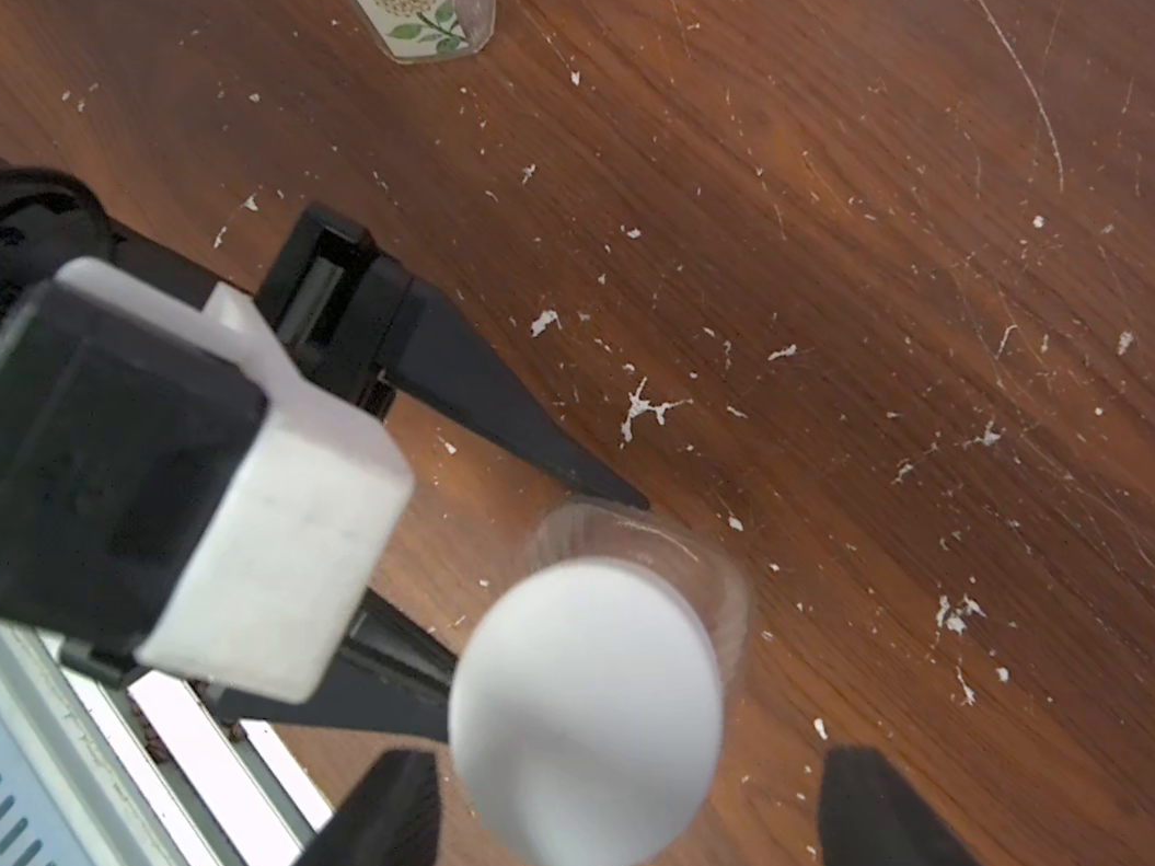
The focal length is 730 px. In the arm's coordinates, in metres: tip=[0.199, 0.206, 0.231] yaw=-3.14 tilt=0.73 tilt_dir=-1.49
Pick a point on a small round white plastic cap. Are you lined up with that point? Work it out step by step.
Small round white plastic cap: pixel (542, 769)
Going straight down, the gripper lands at: (604, 776)
Error right in the picture ≈ -0.009 m
Error up in the picture ≈ 0.001 m
Picture right, in the arm's axes = (cos(yaw), sin(yaw)) = (cos(-3.14), sin(-3.14)) = (-1.000, -0.002)
Picture up, in the arm's axes = (-sin(yaw), cos(yaw)) = (0.002, -1.000)
Move = error right × picture right + error up × picture up = -0.009 × (-1.000, -0.002) + 0.001 × (0.002, -1.000) = (0.009, -0.001) m
Target = tip + move = (0.199, 0.206) + (0.009, -0.001) = (0.208, 0.205) m
Distance to move = √(0.009² + (-0.001)²) = 0.009 m
Lined up (within 0.02 m)? 0.009 < 0.02, so yes
